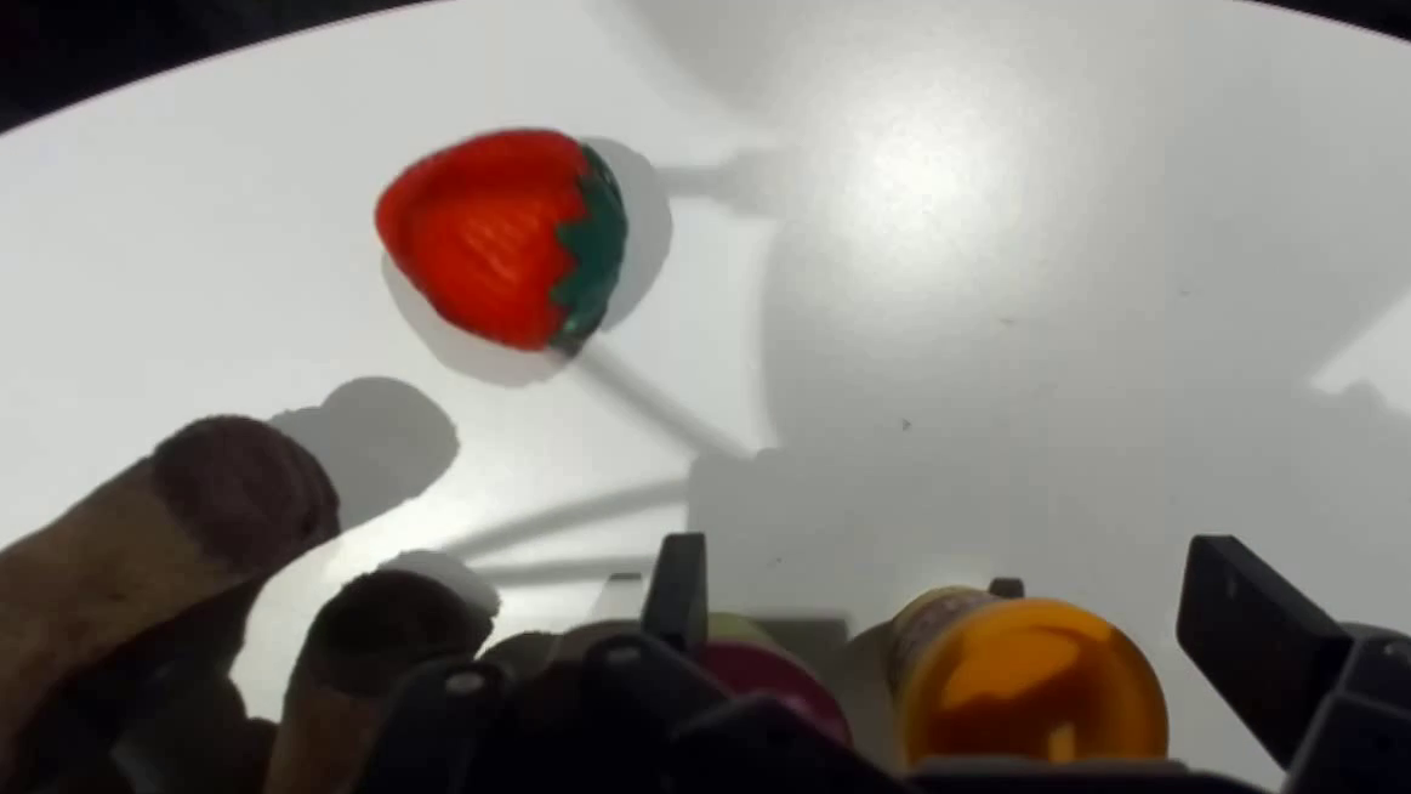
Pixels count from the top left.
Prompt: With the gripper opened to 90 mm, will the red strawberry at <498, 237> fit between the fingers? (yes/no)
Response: yes

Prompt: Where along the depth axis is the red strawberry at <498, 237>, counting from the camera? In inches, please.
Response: around 6.8 in

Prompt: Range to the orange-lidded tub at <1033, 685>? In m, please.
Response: around 0.164 m

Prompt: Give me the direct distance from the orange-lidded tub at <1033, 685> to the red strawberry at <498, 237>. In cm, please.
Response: around 13.3 cm

